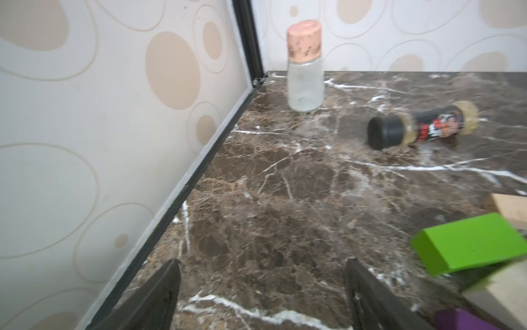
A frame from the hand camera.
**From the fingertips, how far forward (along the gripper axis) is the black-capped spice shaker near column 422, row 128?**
Around 14.7 cm forward.

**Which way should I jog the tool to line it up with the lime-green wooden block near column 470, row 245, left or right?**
Right, no doubt.

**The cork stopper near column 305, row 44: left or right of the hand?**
I'd say right.

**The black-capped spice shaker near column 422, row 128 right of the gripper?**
yes

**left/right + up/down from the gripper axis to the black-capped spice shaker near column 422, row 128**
Go 18.8 cm right and 2.5 cm up.

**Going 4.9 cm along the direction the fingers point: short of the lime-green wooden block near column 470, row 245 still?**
no

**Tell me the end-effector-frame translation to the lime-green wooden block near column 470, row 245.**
Shift 16.1 cm right, 2.8 cm down and 3.8 cm forward.

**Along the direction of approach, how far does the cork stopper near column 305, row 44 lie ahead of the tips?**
Estimated 23.1 cm.

